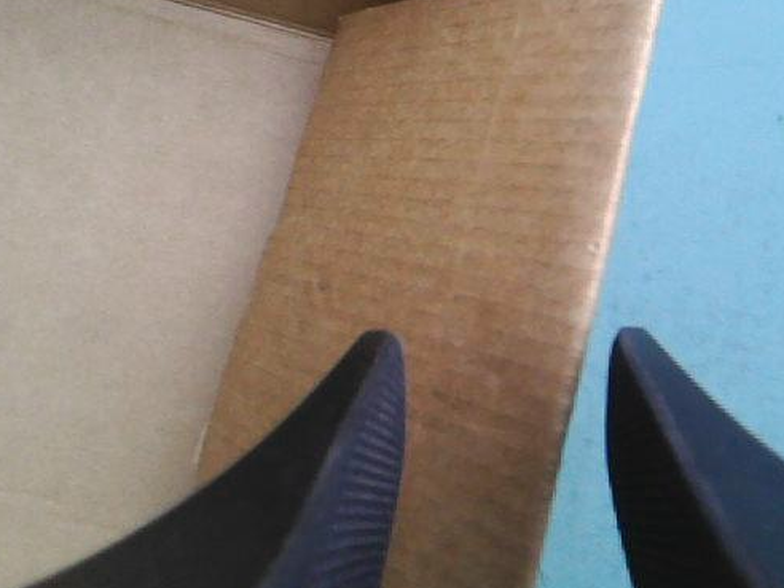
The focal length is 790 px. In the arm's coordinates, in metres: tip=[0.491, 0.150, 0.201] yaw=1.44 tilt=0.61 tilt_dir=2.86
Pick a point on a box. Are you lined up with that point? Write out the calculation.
Box: at (203, 217)
Where the gripper would land if lowered straight down: (496, 386)
Offset right in the image ≈ -0.073 m
Offset up in the image ≈ 0.044 m
Image right, in the arm's axes = (cos(yaw), sin(yaw)) = (cos(1.44), sin(1.44)) = (0.130, 0.991)
Image up, in the arm's axes = (-sin(yaw), cos(yaw)) = (-0.991, 0.130)
Move = offset right × image right + offset up × image up = -0.073 × (0.130, 0.991) + 0.044 × (-0.991, 0.130) = (-0.053, -0.067) m
Goal = tip + move = (0.491, 0.150) + (-0.053, -0.067) = (0.438, 0.083) m
Length of the move = √((-0.053)² + (-0.067)²) = 0.085 m
Lined up (within 0.02 m)? 0.085 ≥ 0.02, so no
